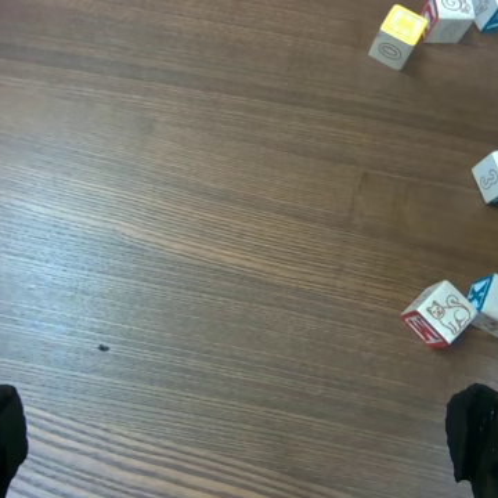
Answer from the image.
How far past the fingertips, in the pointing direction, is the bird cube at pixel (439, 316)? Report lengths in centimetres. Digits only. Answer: 16.7
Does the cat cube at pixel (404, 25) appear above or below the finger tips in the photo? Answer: above
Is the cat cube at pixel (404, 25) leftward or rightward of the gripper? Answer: right
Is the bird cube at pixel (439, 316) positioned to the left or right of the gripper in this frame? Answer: right
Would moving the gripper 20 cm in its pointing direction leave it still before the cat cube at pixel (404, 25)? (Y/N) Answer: Y
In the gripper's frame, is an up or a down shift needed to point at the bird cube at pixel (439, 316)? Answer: down
